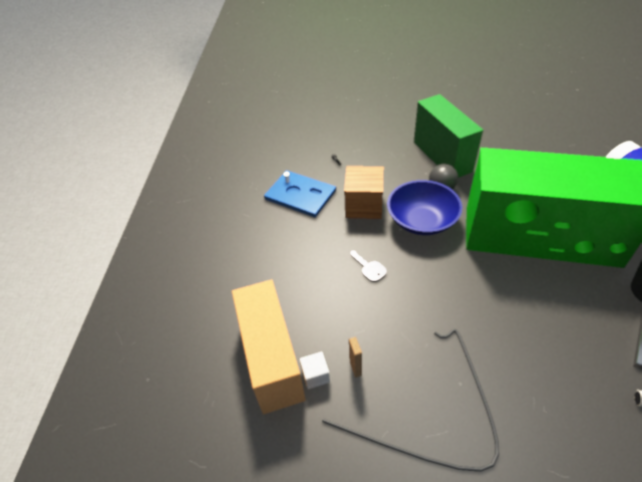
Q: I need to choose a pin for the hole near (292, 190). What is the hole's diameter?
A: 0.8 inches
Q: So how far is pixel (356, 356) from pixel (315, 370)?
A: 1.8 inches
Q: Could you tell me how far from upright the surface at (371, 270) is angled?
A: 90 degrees
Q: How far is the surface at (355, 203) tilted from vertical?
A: 0 degrees
